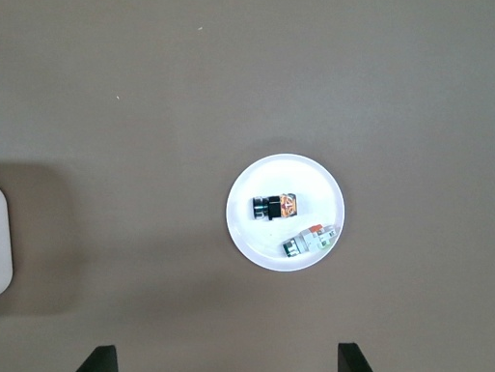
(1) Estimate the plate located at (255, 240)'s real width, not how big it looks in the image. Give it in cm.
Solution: ~18.8 cm.
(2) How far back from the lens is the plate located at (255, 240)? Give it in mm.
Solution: ~608 mm.
